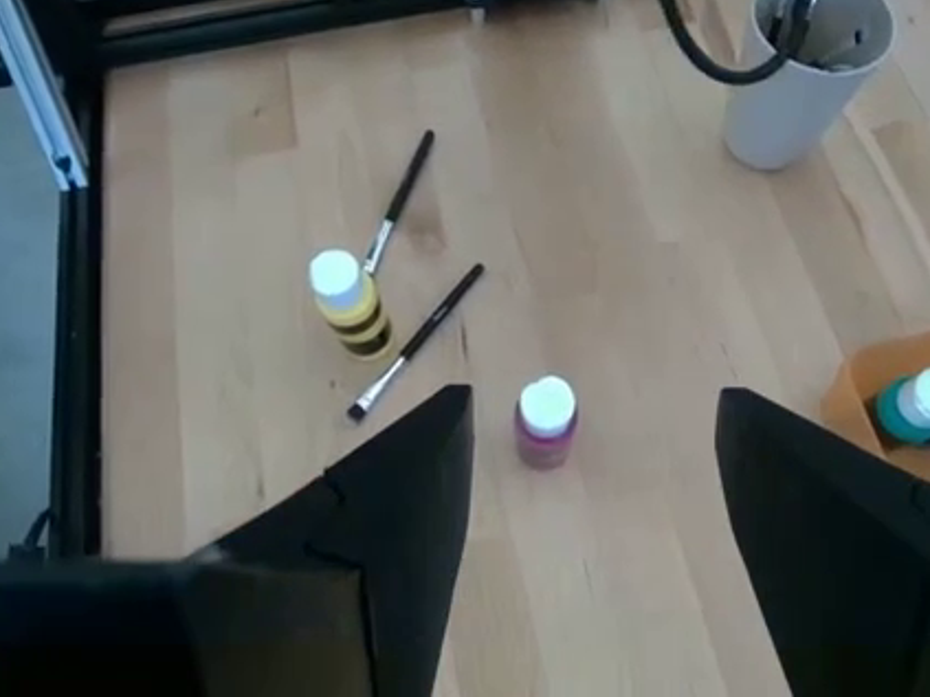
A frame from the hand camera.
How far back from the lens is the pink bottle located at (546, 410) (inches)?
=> 13.7 inches
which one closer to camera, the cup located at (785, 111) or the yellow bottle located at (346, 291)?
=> the yellow bottle
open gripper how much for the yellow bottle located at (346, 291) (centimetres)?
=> 3.2 centimetres
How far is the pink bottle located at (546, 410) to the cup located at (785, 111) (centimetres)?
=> 25.2 centimetres
